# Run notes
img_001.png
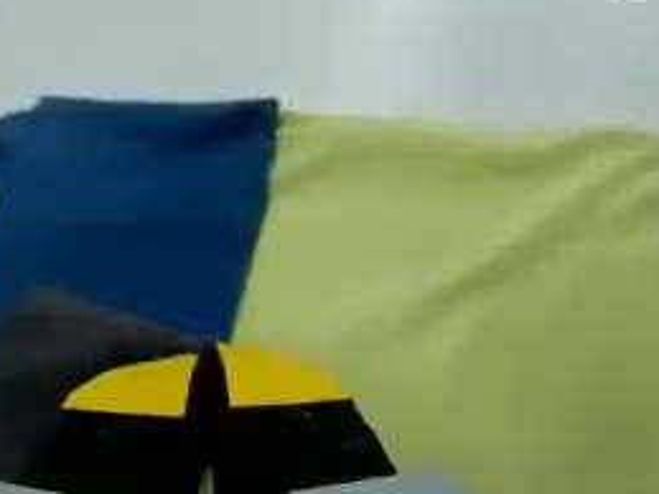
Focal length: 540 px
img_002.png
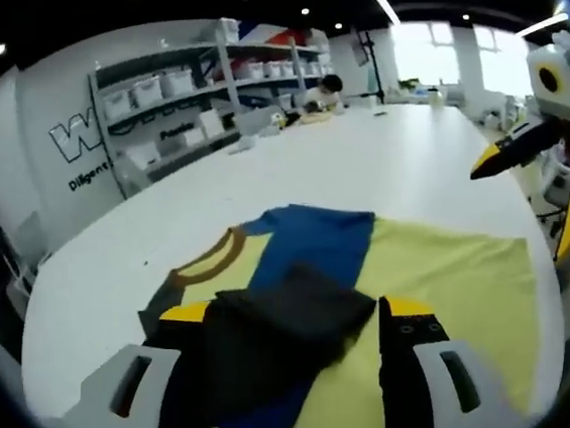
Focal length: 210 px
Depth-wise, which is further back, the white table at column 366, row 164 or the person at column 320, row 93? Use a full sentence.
Of the white table at column 366, row 164 and the person at column 320, row 93, the one farther from the camera is the person.
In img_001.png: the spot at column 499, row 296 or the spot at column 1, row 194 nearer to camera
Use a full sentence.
Weighing the spot at column 499, row 296 against the spot at column 1, row 194 for camera distance, the nearer is the spot at column 499, row 296.
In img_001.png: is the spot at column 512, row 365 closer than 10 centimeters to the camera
No
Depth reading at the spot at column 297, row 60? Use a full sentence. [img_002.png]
Looking through the camera, the spot at column 297, row 60 is about 283 centimeters away.
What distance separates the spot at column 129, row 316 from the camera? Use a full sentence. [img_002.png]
In camera coordinates, the spot at column 129, row 316 has a depth of 21 centimeters.
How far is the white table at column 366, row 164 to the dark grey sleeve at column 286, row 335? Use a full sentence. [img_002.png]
A string stretched from the white table at column 366, row 164 to the dark grey sleeve at column 286, row 335 would measure 43 centimeters.
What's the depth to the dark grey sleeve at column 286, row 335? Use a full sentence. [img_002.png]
From the lens, the dark grey sleeve at column 286, row 335 is about 15 centimeters away.
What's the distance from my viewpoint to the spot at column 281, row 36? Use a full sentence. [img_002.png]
The spot at column 281, row 36 appears at a camera distance of 334 centimeters.
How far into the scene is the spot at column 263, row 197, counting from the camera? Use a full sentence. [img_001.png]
The z-distance from the camera to the spot at column 263, row 197 is 22 centimeters.
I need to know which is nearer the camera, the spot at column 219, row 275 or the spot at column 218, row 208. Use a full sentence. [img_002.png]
Between the spot at column 219, row 275 and the spot at column 218, row 208, the one that comes first in depth is the spot at column 219, row 275.
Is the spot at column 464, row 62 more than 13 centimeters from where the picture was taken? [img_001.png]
Yes
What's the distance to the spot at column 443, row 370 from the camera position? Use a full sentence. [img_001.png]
The estimated depth of the spot at column 443, row 370 from the camera is 17 centimeters.
